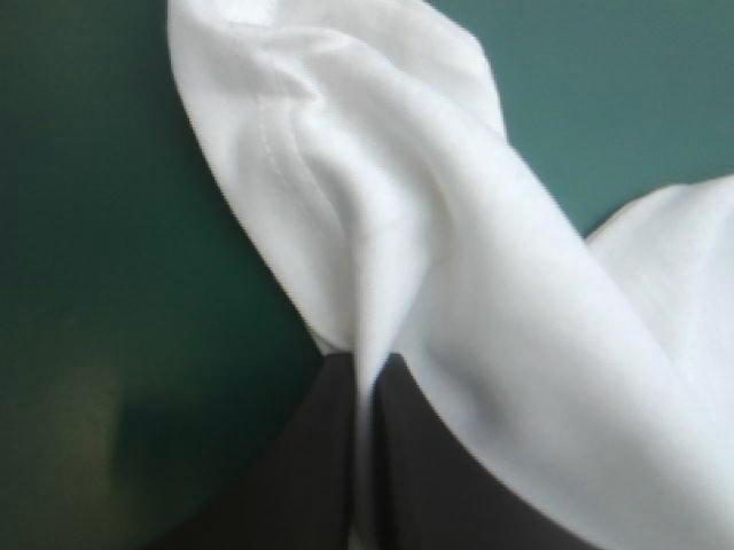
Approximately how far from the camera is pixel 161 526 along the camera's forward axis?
0.122 m

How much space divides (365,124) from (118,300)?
0.212ft

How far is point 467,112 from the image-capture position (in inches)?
4.66

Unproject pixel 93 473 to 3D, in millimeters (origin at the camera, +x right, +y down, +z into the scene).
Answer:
(-57, 48, 122)

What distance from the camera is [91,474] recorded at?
122 millimetres

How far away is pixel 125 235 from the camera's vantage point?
122 millimetres

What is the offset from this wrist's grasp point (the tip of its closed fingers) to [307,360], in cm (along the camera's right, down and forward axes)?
(-1.3, -0.7, 0.3)

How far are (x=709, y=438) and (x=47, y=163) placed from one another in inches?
5.81

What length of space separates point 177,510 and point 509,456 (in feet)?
0.233

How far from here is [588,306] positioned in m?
0.113

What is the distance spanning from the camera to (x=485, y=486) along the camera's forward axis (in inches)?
2.82

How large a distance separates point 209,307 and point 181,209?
0.022m

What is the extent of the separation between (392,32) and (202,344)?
0.078m

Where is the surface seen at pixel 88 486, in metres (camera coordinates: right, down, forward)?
(-0.058, 0.051, 0.122)

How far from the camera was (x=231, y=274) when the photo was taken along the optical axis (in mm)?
123

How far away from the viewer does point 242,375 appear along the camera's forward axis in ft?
0.402

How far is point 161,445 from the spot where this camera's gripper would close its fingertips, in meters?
0.046

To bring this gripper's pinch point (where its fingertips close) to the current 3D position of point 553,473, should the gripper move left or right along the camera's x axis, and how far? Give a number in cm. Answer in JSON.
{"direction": "right", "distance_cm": 3.7}

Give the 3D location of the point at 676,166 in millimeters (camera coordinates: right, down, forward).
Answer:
(68, -18, 125)

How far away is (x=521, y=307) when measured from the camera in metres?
0.112

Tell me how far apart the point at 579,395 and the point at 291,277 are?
6.2 centimetres

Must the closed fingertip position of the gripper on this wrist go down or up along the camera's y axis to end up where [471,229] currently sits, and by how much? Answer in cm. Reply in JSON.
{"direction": "up", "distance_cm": 3.5}
